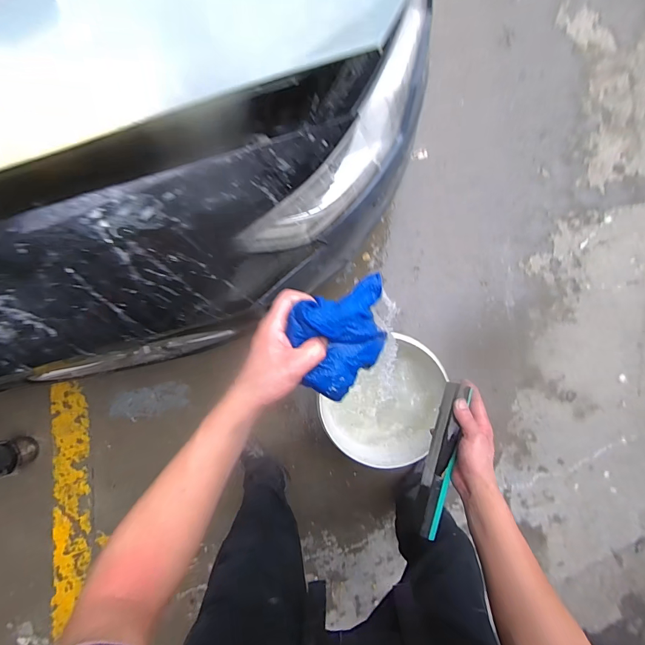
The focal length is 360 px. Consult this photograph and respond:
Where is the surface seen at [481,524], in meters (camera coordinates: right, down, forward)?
(0.209, 0.265, 0.473)

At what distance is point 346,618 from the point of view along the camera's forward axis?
118.7cm

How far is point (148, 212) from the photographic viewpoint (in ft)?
1.488

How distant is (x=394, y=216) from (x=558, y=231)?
54.5 cm

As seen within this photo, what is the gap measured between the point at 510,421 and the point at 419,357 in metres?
0.480

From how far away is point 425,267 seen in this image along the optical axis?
1.227 metres

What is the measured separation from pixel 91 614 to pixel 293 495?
99.3 cm

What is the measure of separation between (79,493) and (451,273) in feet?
5.085

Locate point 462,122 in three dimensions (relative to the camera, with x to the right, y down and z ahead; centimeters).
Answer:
(48.0, -68.3, 122.9)

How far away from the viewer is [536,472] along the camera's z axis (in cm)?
115.6

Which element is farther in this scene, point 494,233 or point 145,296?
point 494,233

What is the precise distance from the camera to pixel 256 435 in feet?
3.965

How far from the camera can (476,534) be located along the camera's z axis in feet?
1.572

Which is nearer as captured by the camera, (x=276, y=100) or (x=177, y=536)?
(x=177, y=536)

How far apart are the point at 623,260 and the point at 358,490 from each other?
1.159 meters

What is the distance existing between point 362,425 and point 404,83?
0.769m

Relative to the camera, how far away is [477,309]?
1197 mm

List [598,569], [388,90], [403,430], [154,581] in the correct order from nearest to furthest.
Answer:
[154,581] < [388,90] < [403,430] < [598,569]

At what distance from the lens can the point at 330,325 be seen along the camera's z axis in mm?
382

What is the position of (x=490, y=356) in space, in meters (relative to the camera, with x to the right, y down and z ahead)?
(0.553, 0.113, 1.188)

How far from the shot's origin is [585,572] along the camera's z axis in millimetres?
1146

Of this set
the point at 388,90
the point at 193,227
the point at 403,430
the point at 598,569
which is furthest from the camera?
the point at 598,569

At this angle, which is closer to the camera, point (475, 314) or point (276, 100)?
point (276, 100)
